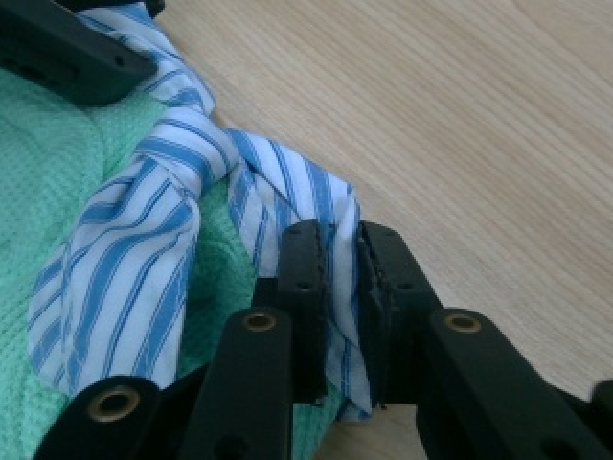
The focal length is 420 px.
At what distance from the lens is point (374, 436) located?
0.311 feet

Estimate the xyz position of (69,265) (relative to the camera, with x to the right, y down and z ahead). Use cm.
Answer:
(-4.6, 0.7, 8.0)

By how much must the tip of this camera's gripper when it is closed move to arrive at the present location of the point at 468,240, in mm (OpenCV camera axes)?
(37, -4, 2)

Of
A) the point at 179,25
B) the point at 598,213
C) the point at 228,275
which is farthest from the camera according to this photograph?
the point at 179,25

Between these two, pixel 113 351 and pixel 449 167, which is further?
pixel 449 167

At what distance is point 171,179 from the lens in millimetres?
88

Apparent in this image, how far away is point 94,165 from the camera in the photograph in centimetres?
9.8

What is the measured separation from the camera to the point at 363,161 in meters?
0.122

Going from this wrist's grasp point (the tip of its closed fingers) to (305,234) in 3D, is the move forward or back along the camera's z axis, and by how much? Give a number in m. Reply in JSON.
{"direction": "back", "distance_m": 0.027}

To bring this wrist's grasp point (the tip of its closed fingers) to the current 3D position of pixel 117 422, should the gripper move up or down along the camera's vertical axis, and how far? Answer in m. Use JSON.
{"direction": "down", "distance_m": 0.017}

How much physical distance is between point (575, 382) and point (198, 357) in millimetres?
92

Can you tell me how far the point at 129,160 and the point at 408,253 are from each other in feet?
0.211

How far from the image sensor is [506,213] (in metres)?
0.116

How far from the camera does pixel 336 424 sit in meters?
0.093

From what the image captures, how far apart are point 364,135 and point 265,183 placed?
4.2 centimetres

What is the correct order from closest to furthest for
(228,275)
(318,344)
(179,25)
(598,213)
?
(318,344), (228,275), (598,213), (179,25)

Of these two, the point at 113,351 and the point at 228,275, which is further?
the point at 228,275

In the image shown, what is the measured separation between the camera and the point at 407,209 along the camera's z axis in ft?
0.385

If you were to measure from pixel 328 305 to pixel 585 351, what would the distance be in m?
0.071

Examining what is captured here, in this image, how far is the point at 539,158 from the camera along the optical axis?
12.0 centimetres

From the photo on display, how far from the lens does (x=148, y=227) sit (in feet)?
0.279

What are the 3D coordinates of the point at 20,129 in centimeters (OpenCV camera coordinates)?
(-7.8, -2.8, 11.2)

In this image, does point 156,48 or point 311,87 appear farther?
point 311,87

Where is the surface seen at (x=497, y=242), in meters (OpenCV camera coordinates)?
(0.052, 0.003, 0.114)

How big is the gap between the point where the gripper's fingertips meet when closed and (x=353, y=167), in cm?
2.7

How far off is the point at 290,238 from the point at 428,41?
0.089 meters

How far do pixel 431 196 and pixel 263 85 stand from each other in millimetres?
62
